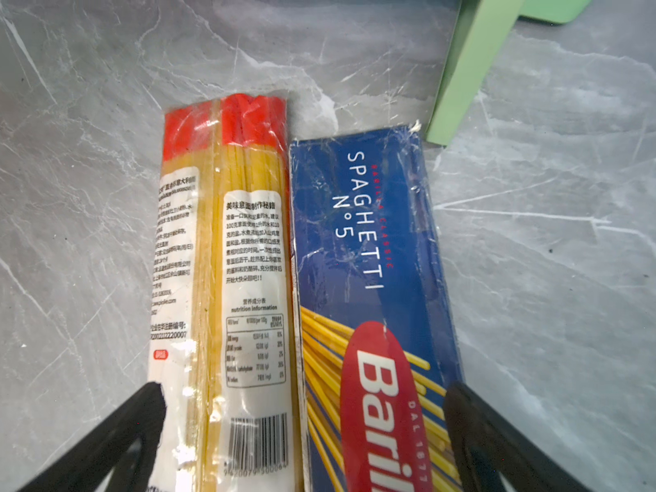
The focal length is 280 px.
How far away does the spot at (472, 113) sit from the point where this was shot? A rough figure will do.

184 mm

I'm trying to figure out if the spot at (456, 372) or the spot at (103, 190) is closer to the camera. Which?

The spot at (456, 372)

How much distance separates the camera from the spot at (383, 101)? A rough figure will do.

190 mm

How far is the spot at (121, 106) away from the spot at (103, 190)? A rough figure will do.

69 mm

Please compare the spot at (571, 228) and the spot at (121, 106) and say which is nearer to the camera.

The spot at (571, 228)

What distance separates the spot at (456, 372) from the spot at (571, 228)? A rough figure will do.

109 mm

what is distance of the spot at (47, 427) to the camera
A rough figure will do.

157 mm

